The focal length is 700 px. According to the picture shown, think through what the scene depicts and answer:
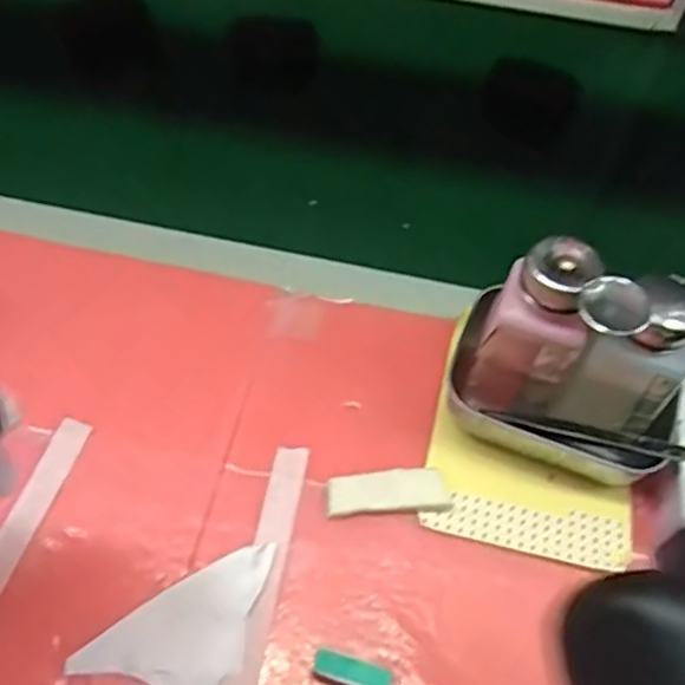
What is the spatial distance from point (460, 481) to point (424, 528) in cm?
4.2

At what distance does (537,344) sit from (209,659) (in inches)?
9.43

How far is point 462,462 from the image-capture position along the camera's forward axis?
1.452ft

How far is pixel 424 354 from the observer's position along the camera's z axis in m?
0.480

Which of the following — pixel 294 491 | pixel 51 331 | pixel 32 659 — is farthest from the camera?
pixel 51 331

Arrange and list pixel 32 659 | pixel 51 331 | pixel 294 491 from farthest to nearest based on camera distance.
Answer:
1. pixel 51 331
2. pixel 294 491
3. pixel 32 659

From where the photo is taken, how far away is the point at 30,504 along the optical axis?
41.4 centimetres

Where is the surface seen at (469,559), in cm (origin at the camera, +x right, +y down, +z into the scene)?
(7.3, 12.5, 40.4)

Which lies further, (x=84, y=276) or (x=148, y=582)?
(x=84, y=276)

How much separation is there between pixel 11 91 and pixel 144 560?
3.771ft

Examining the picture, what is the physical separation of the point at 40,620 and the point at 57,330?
0.648 ft

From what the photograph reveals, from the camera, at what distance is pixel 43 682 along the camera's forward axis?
0.360 meters

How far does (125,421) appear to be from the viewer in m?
0.451

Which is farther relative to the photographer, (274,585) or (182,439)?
(182,439)

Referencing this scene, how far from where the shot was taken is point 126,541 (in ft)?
1.322

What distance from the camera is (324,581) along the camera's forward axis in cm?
39.7

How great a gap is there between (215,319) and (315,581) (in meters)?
0.198

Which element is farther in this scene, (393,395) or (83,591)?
(393,395)

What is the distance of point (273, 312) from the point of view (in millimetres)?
501

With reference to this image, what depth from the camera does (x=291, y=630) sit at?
0.379 meters

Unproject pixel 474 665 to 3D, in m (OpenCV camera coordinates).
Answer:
(0.070, 0.171, 0.371)

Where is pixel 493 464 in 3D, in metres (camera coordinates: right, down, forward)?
(0.094, 0.077, 0.441)

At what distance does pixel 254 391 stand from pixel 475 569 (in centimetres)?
17.8
